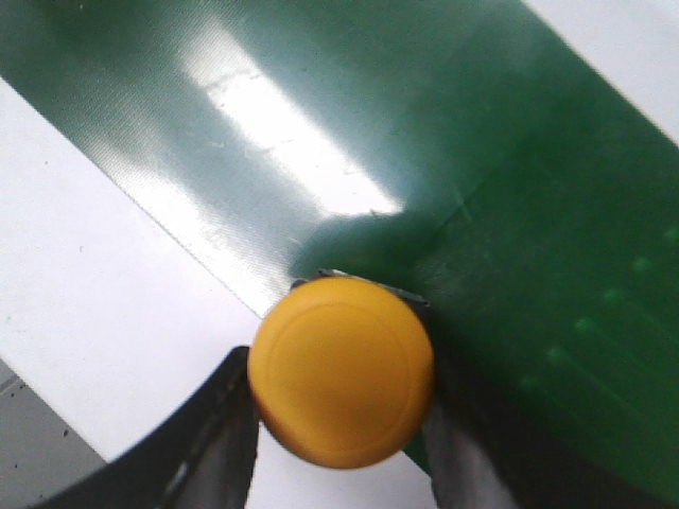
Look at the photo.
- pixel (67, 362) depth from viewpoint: 283 mm.
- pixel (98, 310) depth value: 281 mm.
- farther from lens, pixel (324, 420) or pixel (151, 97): Pixel (151, 97).
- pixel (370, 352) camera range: 97 mm.
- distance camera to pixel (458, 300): 195 mm.
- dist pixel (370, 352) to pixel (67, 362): 244 mm.
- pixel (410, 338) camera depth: 99 mm.
